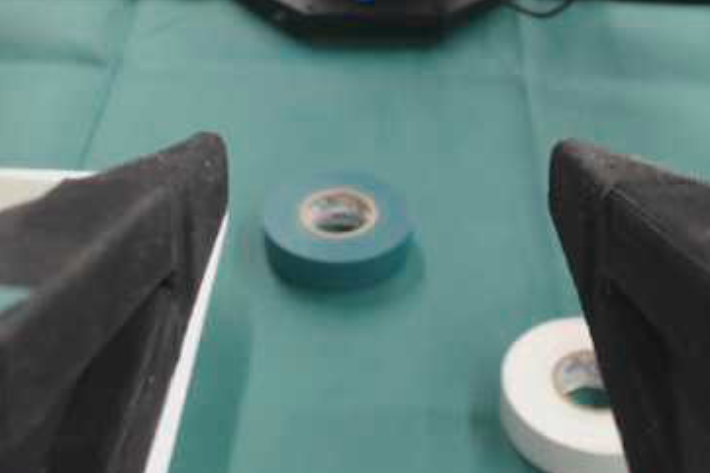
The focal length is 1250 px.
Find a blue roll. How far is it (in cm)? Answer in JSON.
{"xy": [338, 224], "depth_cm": 59.6}
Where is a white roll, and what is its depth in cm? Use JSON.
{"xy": [563, 436], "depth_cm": 47.6}
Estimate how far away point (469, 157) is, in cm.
66.6
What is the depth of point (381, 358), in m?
0.537
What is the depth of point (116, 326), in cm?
12.8
